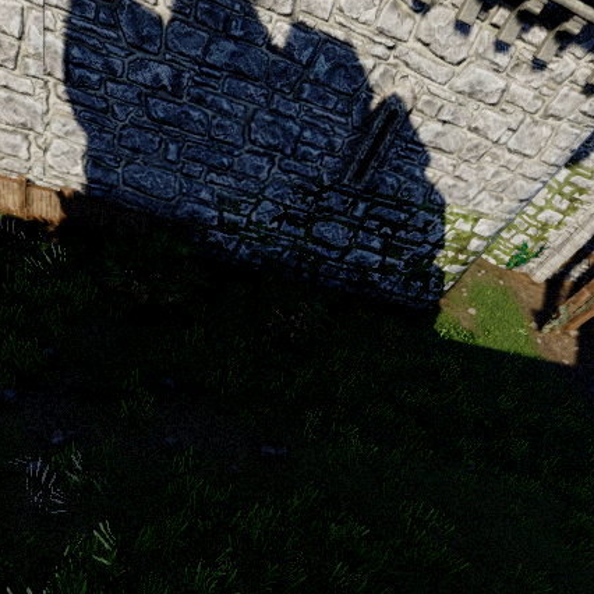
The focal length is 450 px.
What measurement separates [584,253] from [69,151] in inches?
782

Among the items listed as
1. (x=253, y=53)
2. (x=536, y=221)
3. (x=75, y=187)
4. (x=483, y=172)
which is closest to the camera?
(x=253, y=53)

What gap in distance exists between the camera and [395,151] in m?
11.3

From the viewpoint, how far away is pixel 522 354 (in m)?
15.7

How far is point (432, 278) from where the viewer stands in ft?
47.4

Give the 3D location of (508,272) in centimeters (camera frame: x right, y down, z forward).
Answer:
(897, -94, 2019)

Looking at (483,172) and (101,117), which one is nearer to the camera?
(101,117)

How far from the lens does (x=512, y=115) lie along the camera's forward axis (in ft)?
36.3

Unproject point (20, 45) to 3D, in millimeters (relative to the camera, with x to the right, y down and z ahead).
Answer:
(-5340, -4793, 8622)

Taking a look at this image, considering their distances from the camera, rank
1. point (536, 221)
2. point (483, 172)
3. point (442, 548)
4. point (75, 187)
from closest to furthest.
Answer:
point (442, 548) < point (75, 187) < point (483, 172) < point (536, 221)

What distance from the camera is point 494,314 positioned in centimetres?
1719

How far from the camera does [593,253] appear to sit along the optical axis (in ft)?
66.2

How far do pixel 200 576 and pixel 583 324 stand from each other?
18682 millimetres

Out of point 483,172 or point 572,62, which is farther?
point 483,172

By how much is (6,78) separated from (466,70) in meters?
9.47

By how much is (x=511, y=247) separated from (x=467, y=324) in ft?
18.3

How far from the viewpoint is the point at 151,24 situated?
28.8 ft

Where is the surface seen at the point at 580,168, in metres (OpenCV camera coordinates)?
(10.09, -4.52, 17.46)

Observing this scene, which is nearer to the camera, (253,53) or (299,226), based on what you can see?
(253,53)

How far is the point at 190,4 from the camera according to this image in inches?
341

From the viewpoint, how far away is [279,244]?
41.9 ft

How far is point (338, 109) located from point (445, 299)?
28.4 feet

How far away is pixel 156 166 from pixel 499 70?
7786 millimetres
